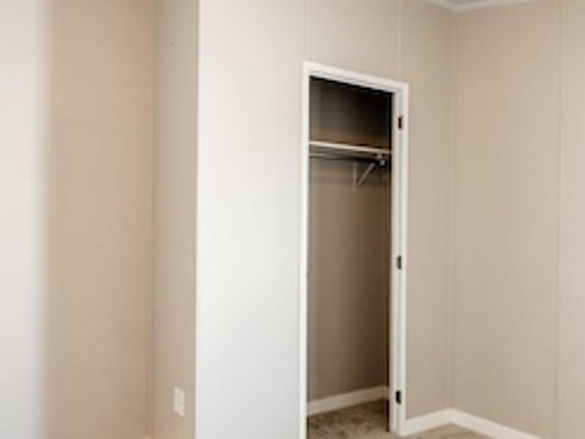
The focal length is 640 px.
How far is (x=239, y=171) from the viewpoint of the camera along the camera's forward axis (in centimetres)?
330

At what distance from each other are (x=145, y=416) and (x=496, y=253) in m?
2.20

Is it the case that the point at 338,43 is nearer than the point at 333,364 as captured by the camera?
Yes

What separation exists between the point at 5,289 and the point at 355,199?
2.21 m

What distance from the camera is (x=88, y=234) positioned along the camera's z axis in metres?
3.54

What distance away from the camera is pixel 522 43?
3.63 metres

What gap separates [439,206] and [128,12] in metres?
2.07

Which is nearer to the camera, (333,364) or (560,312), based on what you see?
(560,312)

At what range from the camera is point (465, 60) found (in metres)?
3.99

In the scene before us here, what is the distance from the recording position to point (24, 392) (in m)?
3.42

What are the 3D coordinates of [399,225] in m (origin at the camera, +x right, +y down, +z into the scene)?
(0.69, 0.04, 3.88)

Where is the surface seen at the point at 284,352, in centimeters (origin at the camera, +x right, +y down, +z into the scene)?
(-1, 70, 343)

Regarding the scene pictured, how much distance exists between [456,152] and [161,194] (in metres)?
1.82

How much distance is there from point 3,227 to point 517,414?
2891mm

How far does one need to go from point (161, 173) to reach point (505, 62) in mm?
2092

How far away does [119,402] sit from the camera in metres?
3.64

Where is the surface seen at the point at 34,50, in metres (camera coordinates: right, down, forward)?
(-1.17, -0.80, 3.42)

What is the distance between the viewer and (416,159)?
12.9ft

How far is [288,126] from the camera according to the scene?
3431mm

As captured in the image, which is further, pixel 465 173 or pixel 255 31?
pixel 465 173

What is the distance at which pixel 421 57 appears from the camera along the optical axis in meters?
3.94
